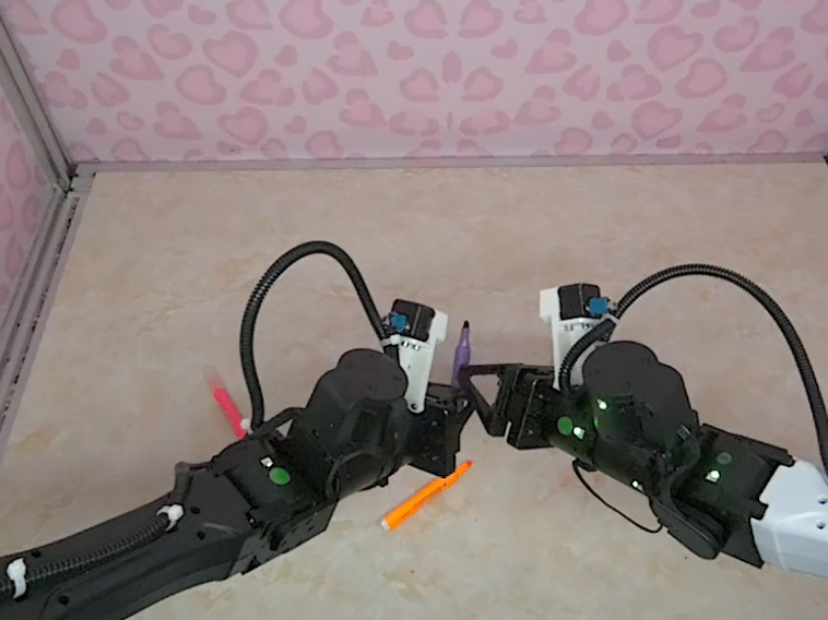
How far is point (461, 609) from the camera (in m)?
0.833
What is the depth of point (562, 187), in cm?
120.9
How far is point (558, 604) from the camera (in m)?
0.836
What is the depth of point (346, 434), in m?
0.607
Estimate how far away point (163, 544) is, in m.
0.516
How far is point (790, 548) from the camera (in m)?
0.547
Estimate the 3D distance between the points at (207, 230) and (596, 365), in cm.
70.4
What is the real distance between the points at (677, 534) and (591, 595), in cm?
28.4
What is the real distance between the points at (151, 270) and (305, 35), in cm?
38.1
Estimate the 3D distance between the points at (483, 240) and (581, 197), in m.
0.166
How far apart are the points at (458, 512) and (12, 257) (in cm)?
71.9
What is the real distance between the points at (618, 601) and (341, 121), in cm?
73.2
